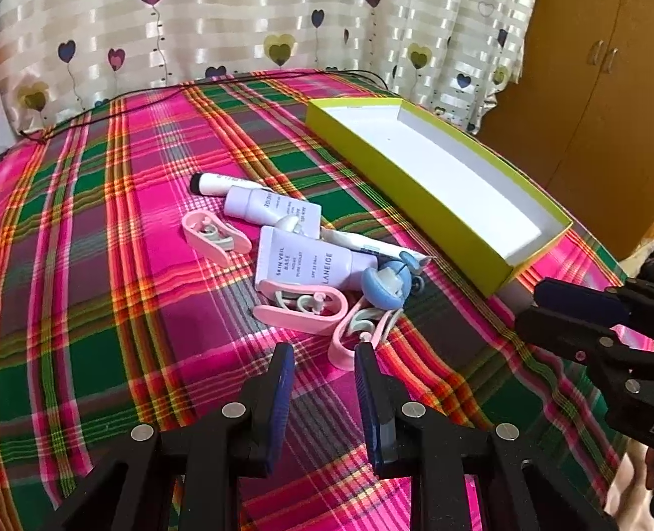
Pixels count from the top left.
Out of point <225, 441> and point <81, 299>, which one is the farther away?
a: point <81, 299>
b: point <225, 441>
a

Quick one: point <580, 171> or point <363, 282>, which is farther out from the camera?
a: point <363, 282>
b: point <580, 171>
b

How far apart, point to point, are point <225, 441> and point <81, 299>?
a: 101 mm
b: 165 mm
b

